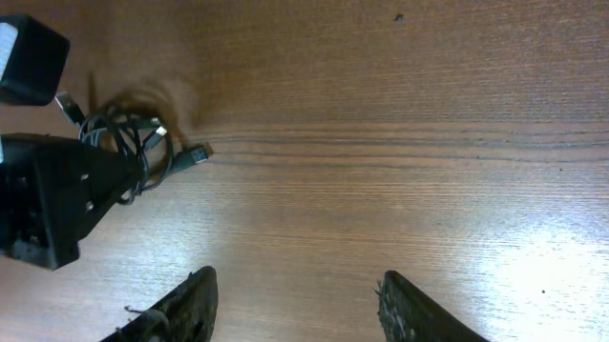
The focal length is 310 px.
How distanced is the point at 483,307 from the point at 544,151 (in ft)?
0.462

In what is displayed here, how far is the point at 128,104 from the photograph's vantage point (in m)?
0.289

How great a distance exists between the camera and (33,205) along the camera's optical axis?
0.510 ft

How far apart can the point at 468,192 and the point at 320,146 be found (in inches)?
4.80

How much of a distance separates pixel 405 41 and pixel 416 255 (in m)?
0.174

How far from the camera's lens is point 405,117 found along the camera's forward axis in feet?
0.776

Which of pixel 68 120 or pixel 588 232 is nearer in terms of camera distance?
pixel 588 232

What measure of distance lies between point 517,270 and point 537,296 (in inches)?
1.15

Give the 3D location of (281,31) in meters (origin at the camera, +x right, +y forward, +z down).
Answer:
(-0.018, 0.239, -0.108)

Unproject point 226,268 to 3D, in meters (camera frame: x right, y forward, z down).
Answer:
(-0.080, 0.319, 0.101)

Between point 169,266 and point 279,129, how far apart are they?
8.00 inches

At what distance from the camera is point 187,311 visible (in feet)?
0.231

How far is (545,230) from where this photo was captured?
23.7cm

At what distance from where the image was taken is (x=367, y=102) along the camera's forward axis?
0.787 ft

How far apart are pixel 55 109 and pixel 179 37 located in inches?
6.47

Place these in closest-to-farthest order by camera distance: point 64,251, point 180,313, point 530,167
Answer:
1. point 180,313
2. point 64,251
3. point 530,167

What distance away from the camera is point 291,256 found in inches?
11.70

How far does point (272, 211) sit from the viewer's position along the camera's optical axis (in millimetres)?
287

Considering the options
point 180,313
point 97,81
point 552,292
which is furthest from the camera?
point 97,81

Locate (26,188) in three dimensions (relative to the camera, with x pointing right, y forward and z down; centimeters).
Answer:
(-14.1, 15.4, 0.9)

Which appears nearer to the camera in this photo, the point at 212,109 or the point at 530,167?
the point at 530,167

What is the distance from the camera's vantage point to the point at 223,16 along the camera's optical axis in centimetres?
24.5

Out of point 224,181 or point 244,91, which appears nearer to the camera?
point 244,91
